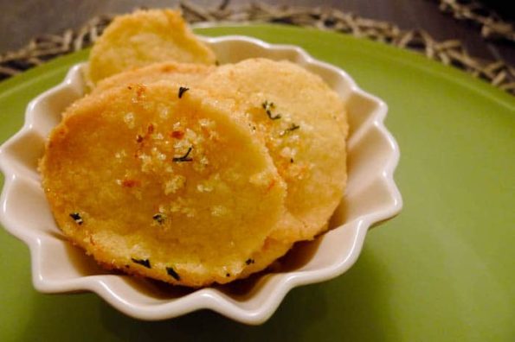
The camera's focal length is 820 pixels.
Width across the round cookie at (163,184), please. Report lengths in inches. 2.3
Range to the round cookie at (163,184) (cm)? 20.1
